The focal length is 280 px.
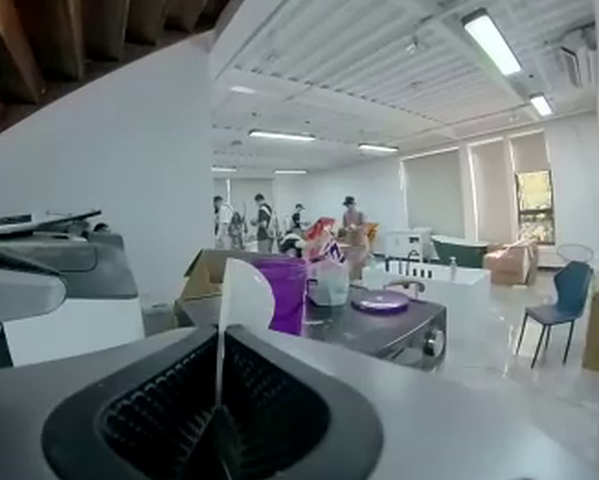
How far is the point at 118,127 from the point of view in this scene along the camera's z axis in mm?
1311

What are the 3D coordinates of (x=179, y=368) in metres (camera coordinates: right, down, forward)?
(-0.036, 0.042, 0.081)

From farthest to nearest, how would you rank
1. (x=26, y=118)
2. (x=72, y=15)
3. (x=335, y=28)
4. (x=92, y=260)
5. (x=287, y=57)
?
(x=287, y=57) > (x=335, y=28) > (x=26, y=118) > (x=72, y=15) > (x=92, y=260)

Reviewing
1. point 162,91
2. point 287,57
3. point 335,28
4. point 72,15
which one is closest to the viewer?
point 72,15

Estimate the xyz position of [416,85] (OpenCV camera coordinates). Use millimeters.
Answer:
(1513, -1801, 3096)

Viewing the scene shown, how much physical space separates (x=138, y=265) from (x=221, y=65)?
5.623ft

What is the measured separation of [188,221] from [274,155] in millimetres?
3424

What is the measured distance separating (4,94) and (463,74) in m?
4.134

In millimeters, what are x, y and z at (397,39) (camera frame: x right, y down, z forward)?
(956, -1685, 2086)

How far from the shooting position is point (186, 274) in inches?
54.80

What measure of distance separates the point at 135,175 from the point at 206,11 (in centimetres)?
125.9

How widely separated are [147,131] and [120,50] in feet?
1.710

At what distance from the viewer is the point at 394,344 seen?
1.924 feet

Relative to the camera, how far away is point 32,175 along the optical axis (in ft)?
3.382

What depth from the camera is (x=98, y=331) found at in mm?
374

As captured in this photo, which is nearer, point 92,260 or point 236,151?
point 92,260

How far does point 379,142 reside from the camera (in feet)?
15.803

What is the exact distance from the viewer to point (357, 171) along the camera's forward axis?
5.389m

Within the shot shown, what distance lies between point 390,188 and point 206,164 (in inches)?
164.32

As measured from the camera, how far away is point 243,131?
423.1 centimetres

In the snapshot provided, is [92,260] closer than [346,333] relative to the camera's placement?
Yes

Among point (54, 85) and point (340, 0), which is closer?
point (54, 85)

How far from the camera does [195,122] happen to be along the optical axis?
163.5 cm
